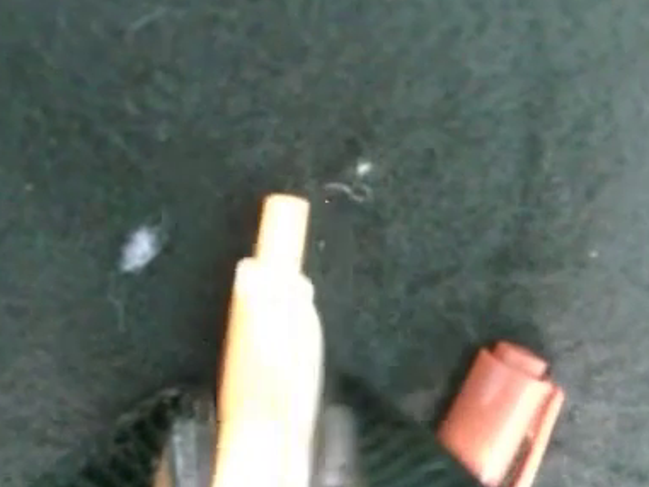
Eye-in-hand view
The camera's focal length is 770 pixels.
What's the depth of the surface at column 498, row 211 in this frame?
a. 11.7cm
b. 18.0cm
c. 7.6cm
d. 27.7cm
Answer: a.
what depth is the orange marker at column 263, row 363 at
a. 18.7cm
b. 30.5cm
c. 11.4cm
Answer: c.
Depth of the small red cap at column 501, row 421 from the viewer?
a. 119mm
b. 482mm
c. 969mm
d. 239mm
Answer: a.
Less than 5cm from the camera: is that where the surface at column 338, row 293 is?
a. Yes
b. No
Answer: b.
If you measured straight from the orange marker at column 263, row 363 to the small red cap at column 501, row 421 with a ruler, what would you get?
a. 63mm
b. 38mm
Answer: b.
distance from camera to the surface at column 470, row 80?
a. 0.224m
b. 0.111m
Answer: b.
